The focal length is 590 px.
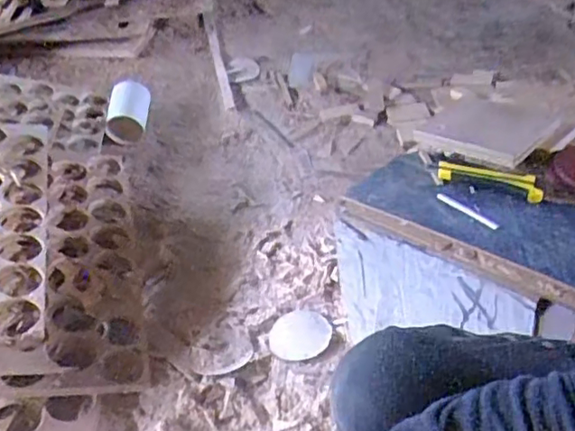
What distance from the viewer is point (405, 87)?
136.2 centimetres

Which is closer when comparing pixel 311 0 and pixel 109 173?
pixel 109 173

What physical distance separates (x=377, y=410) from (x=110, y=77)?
1382mm

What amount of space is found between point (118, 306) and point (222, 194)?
35.0 cm

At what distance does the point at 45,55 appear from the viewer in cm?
157.5

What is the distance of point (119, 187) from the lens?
46.14 inches

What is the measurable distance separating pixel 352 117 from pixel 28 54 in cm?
87.3

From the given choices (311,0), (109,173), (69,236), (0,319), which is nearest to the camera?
(0,319)

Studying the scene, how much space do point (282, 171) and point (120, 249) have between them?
37.6 cm

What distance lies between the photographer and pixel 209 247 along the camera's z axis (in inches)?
43.61

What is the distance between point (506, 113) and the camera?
0.81 metres

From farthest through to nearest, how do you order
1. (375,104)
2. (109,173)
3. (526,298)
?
(375,104) → (109,173) → (526,298)

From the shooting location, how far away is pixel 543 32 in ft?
4.35

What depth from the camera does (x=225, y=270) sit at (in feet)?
3.52

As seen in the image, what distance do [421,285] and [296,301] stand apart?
0.32m

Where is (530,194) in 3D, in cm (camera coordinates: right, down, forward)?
(28.1, -2.5, 68.7)

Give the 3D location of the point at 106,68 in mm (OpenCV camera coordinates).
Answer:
(-484, -396, 1588)

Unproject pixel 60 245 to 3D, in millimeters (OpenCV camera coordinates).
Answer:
(-390, 52, 1020)

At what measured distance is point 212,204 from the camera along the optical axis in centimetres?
121.5

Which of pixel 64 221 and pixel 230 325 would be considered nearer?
pixel 230 325

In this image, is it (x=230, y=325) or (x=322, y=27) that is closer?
(x=230, y=325)

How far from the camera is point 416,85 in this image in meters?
1.35

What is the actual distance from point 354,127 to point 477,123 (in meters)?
0.54
